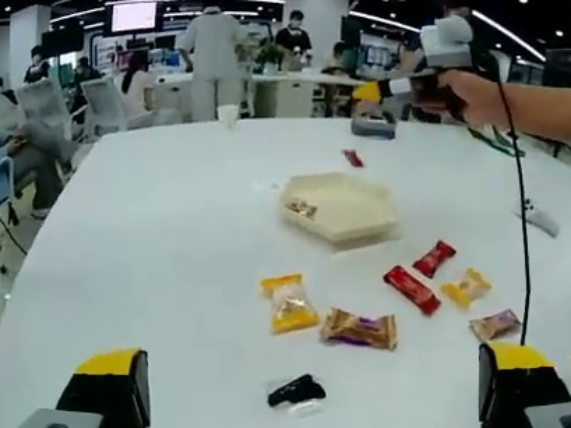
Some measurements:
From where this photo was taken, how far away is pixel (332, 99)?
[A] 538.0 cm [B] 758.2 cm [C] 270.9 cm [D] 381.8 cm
[D]
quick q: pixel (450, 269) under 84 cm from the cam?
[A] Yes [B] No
[A]
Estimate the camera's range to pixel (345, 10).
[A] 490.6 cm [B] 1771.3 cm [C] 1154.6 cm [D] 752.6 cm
[A]
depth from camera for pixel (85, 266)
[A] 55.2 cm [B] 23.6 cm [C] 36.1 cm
[C]
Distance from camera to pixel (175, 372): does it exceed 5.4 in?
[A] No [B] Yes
[B]
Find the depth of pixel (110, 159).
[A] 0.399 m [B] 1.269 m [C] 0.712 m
[C]
